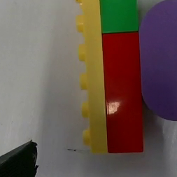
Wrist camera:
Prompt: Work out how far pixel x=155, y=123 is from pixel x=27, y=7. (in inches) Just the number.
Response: 4.4

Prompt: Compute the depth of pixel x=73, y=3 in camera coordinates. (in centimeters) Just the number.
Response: 18.2

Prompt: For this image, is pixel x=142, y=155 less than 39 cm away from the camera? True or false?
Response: True

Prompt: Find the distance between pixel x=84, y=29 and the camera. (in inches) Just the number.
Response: 5.9

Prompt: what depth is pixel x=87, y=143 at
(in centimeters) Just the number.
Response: 15.4

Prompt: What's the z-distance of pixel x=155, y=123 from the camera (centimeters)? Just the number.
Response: 17.2

